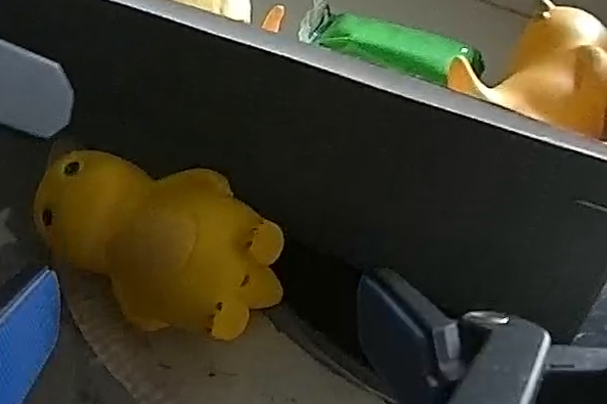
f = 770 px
Input: In a mirrored, selfie-style preview of this shot, which way from the yellow duck near column 182, row 254 is the green plastic packet near column 415, row 46: left or right?
Output: left
Input: If this photo were cut into a left photo and a right photo, which one, left or right, would the white box near column 506, row 212 mostly fit into?
Output: right
Input: Reading the photo as a north-up map, which of the green plastic packet near column 415, row 46 or the yellow duck near column 182, row 254 would you reach first when walking in from its southern edge?
Output: the yellow duck
Input: If the robot grabbed the yellow duck near column 182, row 254 when it meant to grab the green plastic packet near column 415, row 46, did it err to the left or right?
Output: left
Input: Hit the white box near column 506, row 212 sideways toward the nearest side edge of the frame. Which way is that, right or left?
Output: right
